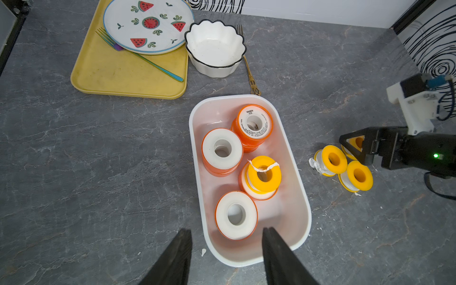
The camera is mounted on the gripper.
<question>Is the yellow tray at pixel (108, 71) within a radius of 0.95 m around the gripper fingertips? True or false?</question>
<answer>True</answer>
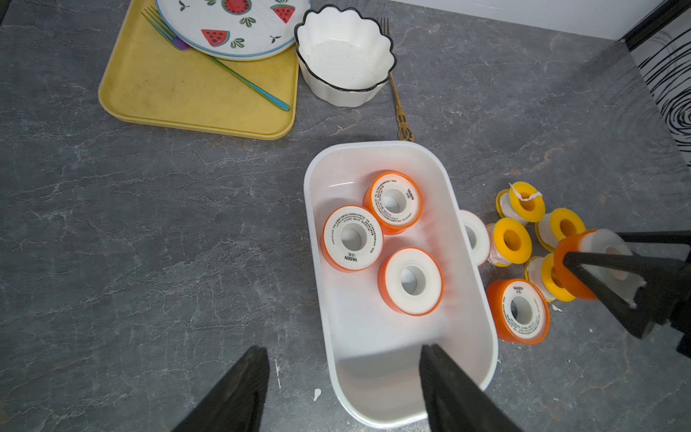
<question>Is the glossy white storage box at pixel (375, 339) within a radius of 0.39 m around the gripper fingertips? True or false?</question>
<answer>True</answer>
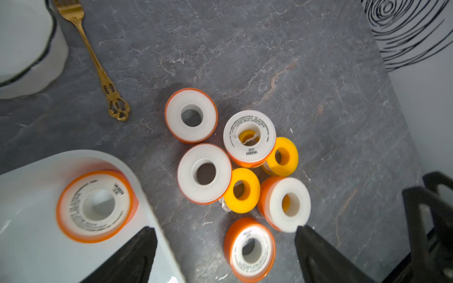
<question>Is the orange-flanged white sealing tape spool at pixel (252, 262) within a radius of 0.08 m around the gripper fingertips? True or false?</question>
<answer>False</answer>
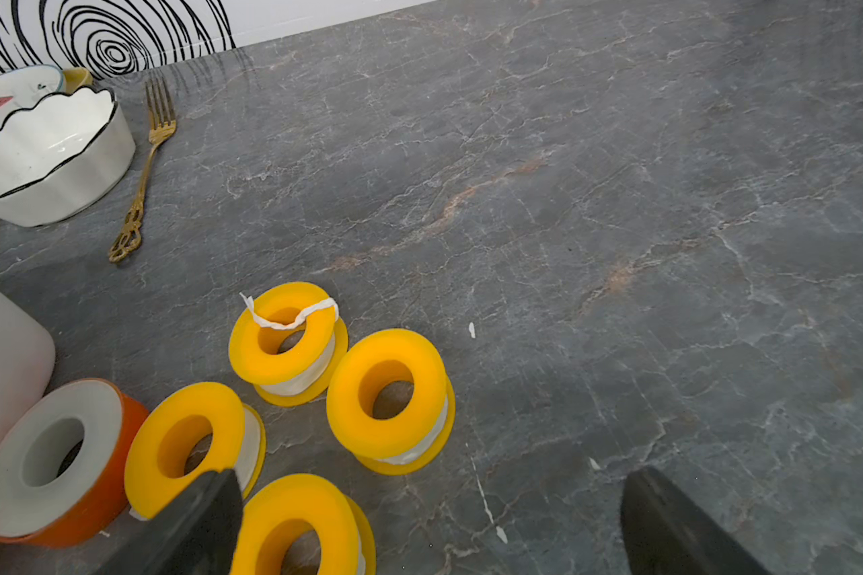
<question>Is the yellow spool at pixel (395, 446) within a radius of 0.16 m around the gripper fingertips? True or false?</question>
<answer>True</answer>
